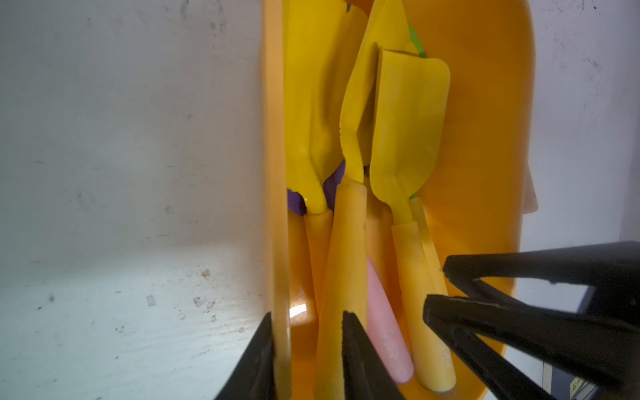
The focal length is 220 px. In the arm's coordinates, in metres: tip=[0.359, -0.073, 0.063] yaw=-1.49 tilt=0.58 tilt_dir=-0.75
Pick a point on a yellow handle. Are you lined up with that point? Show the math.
Yellow handle: at (345, 277)
Spot straight below the gripper: (277, 272)
Error right in the image ≈ 0.027 m
Error up in the image ≈ 0.008 m (as if seen from straight overhead; perspective puts the point's pixel below the landing spot)
Image right, in the arm's axes = (cos(yaw), sin(yaw)) = (cos(-1.49), sin(-1.49)) = (0.081, -0.997)
Image up, in the arm's axes = (-sin(yaw), cos(yaw)) = (0.997, 0.081)
Move = error right × image right + error up × image up = 0.027 × (0.081, -0.997) + 0.008 × (0.997, 0.081) = (0.010, -0.026) m
New position = tip + move = (0.359, -0.073) + (0.010, -0.026) = (0.369, -0.099) m
Length of the move = √(0.010² + (-0.026)²) = 0.028 m
Lined up (within 0.02 m)? 0.028 ≥ 0.02, so no
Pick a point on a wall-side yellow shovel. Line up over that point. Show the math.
Wall-side yellow shovel: at (412, 92)
Spot straight below the gripper: (277, 272)
Error right in the image ≈ 0.081 m
Error up in the image ≈ 0.109 m
Image right, in the arm's axes = (cos(yaw), sin(yaw)) = (cos(-1.49), sin(-1.49)) = (0.081, -0.997)
Image up, in the arm's axes = (-sin(yaw), cos(yaw)) = (0.997, 0.081)
Move = error right × image right + error up × image up = 0.081 × (0.081, -0.997) + 0.109 × (0.997, 0.081) = (0.115, -0.072) m
New position = tip + move = (0.359, -0.073) + (0.115, -0.072) = (0.474, -0.145) m
Length of the move = √(0.115² + (-0.072)²) = 0.136 m
Lined up before moving (within 0.02 m)? 0.136 ≥ 0.02, so no
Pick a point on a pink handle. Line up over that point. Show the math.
Pink handle: at (383, 329)
Spot straight below the gripper: (277, 272)
Error right in the image ≈ 0.061 m
Error up in the image ≈ -0.035 m
Image right, in the arm's axes = (cos(yaw), sin(yaw)) = (cos(-1.49), sin(-1.49)) = (0.081, -0.997)
Image up, in the arm's axes = (-sin(yaw), cos(yaw)) = (0.997, 0.081)
Move = error right × image right + error up × image up = 0.061 × (0.081, -0.997) + (-0.035) × (0.997, 0.081) = (-0.030, -0.064) m
New position = tip + move = (0.359, -0.073) + (-0.030, -0.064) = (0.329, -0.137) m
Length of the move = √((-0.030)² + (-0.064)²) = 0.071 m
Lined up before moving (within 0.02 m)? 0.071 ≥ 0.02, so no
